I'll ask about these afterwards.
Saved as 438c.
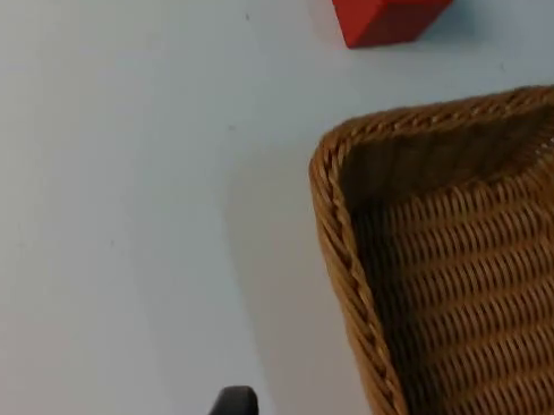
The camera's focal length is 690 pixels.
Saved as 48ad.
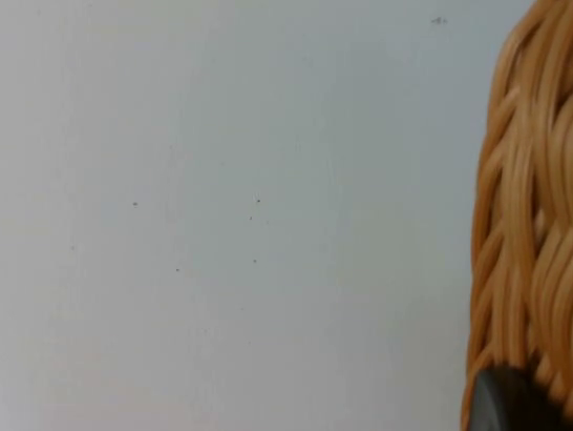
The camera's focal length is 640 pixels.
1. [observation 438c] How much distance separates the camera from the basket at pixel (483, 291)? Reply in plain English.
The camera is 392 mm from the basket at pixel (483, 291).
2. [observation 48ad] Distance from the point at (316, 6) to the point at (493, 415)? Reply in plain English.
About 166 mm apart.
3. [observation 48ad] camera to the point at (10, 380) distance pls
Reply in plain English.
About 214 mm.
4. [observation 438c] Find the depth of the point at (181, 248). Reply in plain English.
The point at (181, 248) sits about 360 mm away.
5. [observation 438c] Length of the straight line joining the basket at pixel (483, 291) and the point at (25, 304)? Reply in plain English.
I'd say 243 mm.
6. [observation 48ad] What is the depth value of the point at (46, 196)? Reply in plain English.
Approximately 210 mm.
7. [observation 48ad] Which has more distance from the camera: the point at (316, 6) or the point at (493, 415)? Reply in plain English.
The point at (316, 6) is more distant.
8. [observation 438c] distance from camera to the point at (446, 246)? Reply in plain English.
Approximately 394 mm.
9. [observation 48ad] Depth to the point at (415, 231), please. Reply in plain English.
It's roughly 251 mm from the lens.
